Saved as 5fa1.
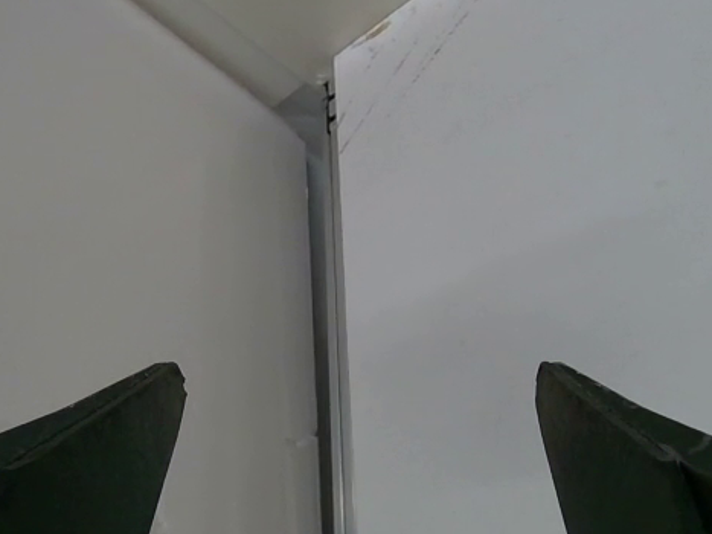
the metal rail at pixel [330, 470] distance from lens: 49 centimeters.
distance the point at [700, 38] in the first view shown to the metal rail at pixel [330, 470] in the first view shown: 41 centimeters.
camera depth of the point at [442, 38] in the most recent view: 52 centimeters.
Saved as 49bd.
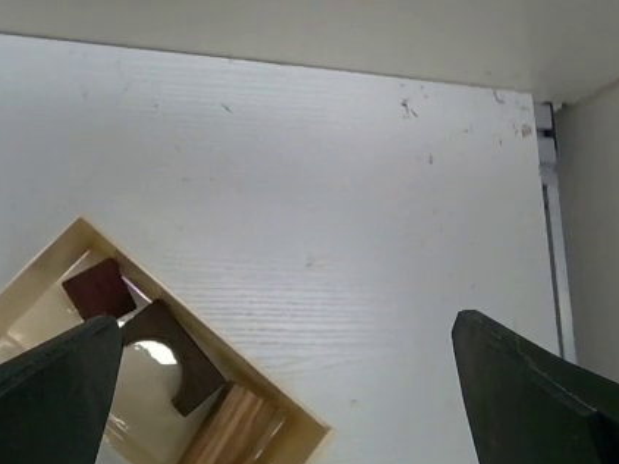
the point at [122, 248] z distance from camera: 32 centimeters.
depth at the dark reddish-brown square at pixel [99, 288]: 32 centimeters.
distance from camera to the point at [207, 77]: 39 centimeters.
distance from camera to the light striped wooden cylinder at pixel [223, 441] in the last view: 31 centimeters.
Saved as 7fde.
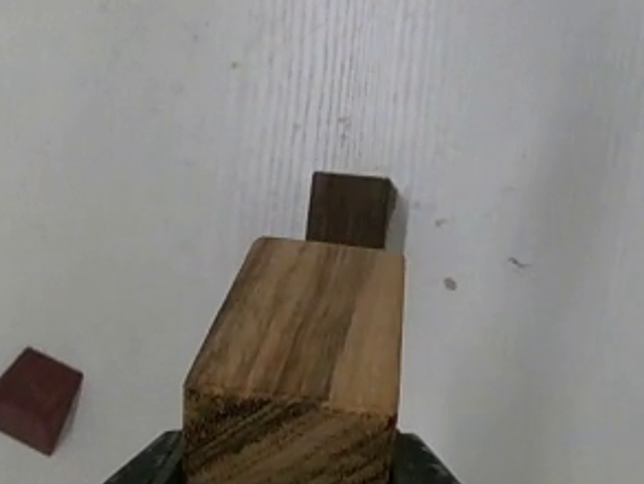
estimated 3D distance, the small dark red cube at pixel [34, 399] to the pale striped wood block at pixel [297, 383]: 27 centimeters.
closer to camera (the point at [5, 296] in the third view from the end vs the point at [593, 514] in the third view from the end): The point at [593, 514] in the third view from the end.
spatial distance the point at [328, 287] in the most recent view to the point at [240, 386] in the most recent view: 3 centimeters.
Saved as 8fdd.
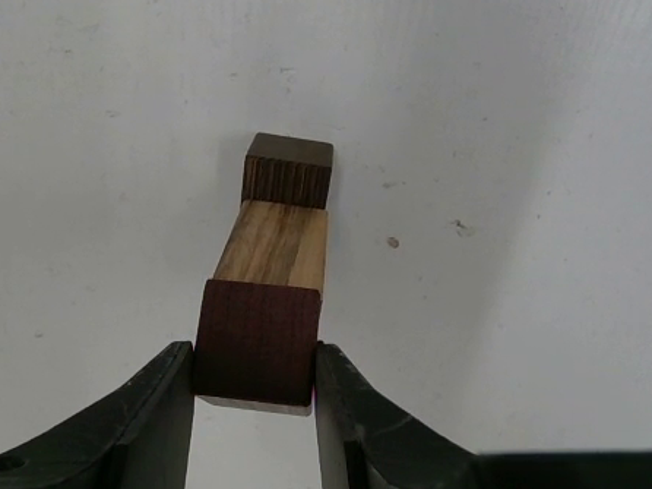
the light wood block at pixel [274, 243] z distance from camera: 17 centimeters.
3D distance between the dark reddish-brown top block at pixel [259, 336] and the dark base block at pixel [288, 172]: 7 centimeters.
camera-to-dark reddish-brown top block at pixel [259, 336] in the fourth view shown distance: 14 centimeters.
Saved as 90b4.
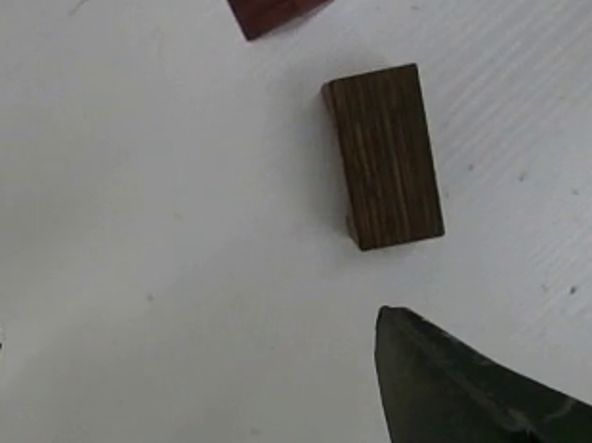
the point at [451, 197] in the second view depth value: 42 centimeters.
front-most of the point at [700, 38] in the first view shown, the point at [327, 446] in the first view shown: The point at [700, 38] in the first view shown.
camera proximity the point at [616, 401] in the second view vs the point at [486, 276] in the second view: The point at [616, 401] in the second view.
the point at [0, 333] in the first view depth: 35 centimeters.
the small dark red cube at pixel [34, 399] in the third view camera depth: 36 centimeters.
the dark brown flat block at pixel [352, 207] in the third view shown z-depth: 33 centimeters.
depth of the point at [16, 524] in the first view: 8 centimeters.
